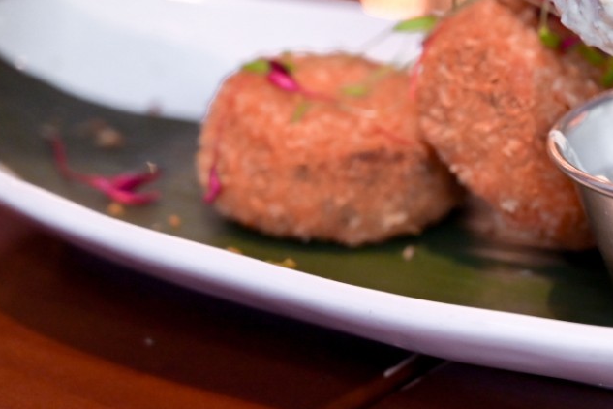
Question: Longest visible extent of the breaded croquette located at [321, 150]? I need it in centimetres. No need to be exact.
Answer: 5 centimeters.

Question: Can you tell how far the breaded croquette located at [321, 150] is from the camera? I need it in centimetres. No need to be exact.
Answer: 41 centimeters.

